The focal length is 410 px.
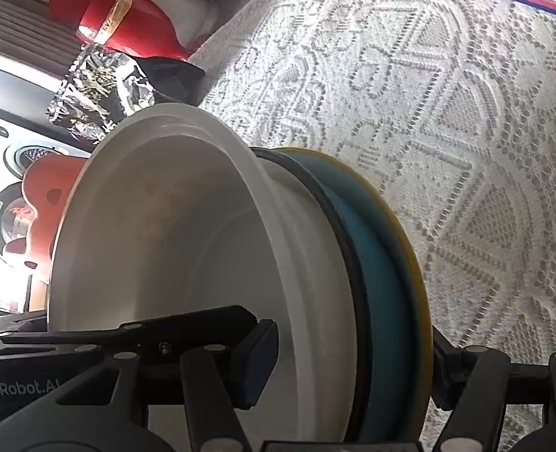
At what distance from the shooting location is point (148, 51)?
1.415 metres

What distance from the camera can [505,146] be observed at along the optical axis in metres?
0.193

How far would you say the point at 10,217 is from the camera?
2.030 meters

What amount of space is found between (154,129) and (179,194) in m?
0.033

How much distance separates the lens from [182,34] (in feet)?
5.181

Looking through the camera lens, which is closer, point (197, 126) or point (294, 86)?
point (197, 126)

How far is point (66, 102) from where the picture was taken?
19.70 inches

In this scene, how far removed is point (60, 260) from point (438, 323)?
184mm

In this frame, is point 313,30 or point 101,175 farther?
point 313,30

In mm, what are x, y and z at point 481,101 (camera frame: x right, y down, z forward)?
(118, -75, 210)

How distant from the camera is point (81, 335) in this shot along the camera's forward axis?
118 millimetres

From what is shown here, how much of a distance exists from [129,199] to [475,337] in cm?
17.1

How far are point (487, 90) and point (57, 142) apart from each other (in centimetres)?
204.5

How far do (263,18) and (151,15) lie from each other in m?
1.145

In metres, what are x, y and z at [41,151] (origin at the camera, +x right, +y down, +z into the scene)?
(-1.270, -0.390, 1.863)

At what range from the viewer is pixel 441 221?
0.212 meters

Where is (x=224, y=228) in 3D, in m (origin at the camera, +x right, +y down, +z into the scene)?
(-0.022, 0.001, 0.161)

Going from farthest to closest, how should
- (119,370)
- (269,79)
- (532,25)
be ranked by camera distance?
(269,79) → (532,25) → (119,370)

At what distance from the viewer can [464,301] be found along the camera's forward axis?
0.190 metres

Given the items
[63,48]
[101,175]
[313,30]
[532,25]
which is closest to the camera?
[101,175]

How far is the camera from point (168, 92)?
466 mm

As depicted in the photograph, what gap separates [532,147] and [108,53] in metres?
0.449
